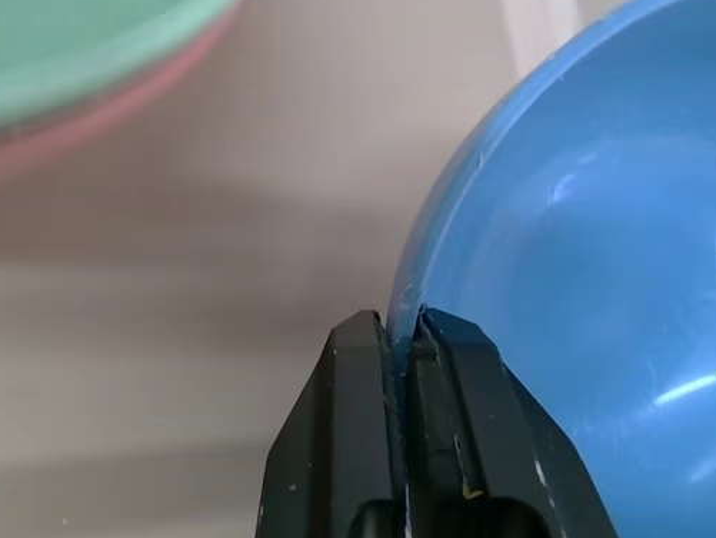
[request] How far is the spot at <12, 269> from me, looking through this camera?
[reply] 4.1in.
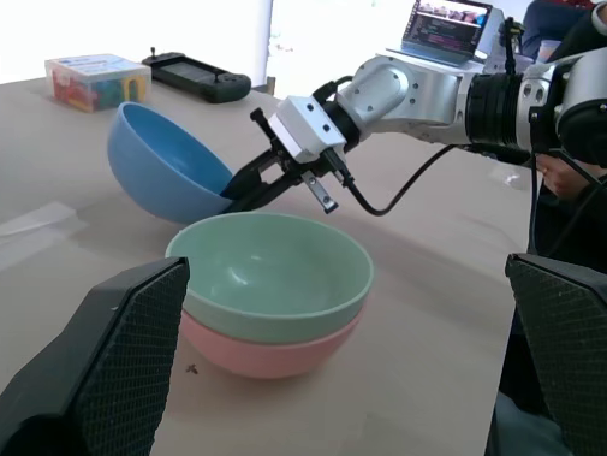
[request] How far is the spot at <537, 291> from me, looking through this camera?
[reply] 3.5in.
